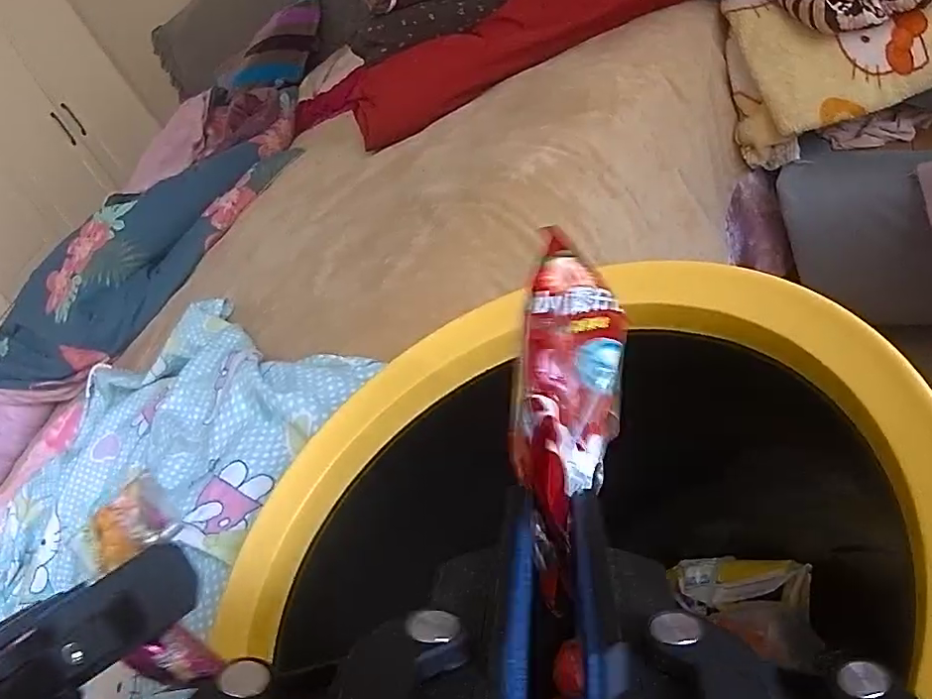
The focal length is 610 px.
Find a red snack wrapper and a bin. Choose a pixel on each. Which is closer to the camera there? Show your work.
Red snack wrapper: pixel (574, 326), depth ~ 13.7 cm
Bin: pixel (778, 428), depth ~ 21.9 cm
Depths: 13.7 < 21.9
Answer: red snack wrapper
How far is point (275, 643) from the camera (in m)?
0.213
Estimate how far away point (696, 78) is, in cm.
59.3
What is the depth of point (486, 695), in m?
0.070
